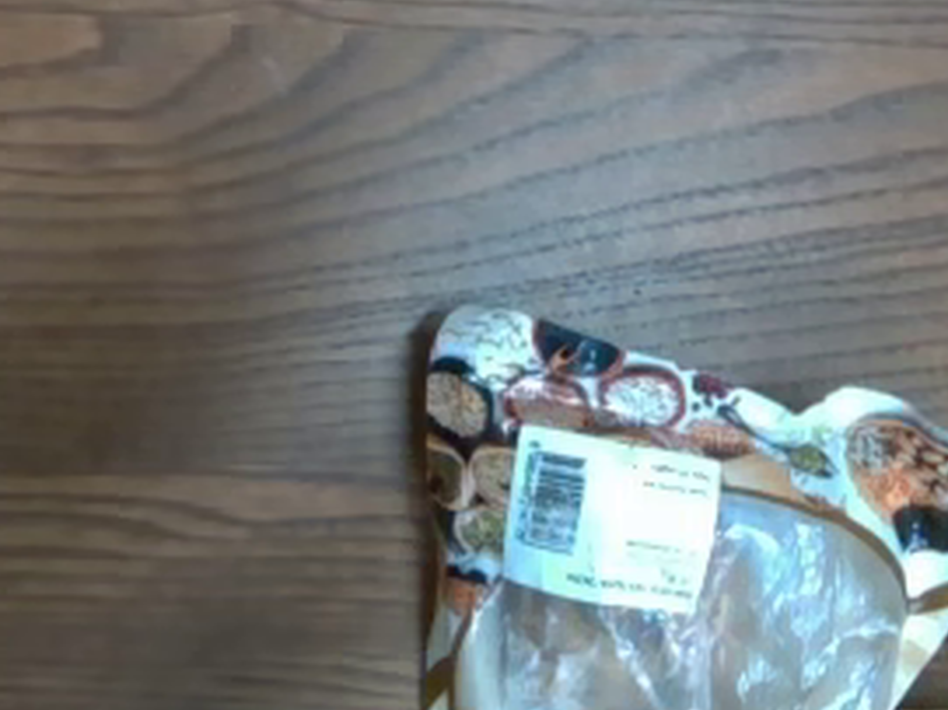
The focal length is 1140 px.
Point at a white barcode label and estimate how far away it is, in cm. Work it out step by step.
Location: (613, 505)
Opposite edges: (511, 504), (711, 540)
Size in the image = sqrt((711 - 511)^2 + (540 - 504)^2) = 203 px
Real size: about 4.8 cm
Depth = focal length * real size / size in the image = 1140 * 4.8 / 203 = 27.0 cm
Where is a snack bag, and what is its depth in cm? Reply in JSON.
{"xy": [708, 543], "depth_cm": 27.0}
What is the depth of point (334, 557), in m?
0.311
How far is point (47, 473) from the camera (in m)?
0.303
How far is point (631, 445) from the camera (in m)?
0.271
